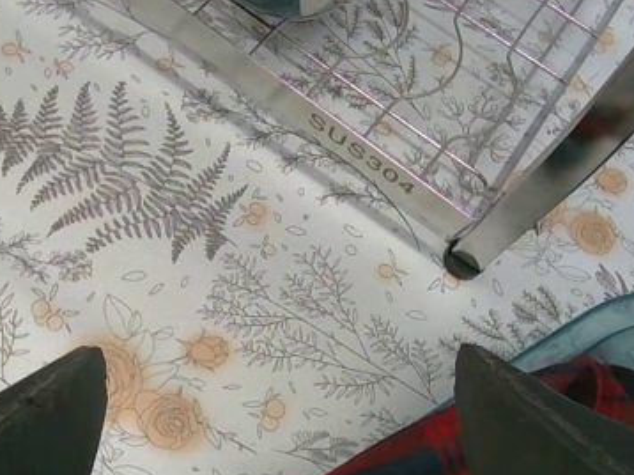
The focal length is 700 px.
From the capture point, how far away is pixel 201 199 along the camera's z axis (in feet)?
1.254

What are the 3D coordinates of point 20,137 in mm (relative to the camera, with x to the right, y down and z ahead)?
(-163, -55, 378)

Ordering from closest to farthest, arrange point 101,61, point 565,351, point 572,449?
point 572,449 < point 565,351 < point 101,61

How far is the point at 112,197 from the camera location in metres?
0.374

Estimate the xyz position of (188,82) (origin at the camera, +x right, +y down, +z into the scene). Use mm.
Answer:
(-75, -90, 409)

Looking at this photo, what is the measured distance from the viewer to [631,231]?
1.380 ft

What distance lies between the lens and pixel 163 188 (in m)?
0.381

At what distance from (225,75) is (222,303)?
5.55 inches

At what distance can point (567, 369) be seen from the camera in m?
0.286

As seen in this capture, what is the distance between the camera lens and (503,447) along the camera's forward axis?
117 millimetres

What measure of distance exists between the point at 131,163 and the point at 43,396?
0.943 ft

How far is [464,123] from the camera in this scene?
430 mm

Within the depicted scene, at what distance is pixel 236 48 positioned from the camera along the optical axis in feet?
1.133

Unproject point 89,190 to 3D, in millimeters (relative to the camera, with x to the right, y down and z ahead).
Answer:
(-123, -25, 373)

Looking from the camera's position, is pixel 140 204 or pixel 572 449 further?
pixel 140 204

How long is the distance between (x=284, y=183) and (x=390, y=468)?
19.5 centimetres

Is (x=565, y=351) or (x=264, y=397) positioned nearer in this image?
(x=565, y=351)

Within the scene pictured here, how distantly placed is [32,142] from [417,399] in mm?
250

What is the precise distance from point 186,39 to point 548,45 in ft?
0.779

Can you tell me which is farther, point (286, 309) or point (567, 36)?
point (567, 36)

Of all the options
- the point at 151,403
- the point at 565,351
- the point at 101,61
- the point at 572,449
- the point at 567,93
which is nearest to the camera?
the point at 572,449

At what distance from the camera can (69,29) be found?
409mm
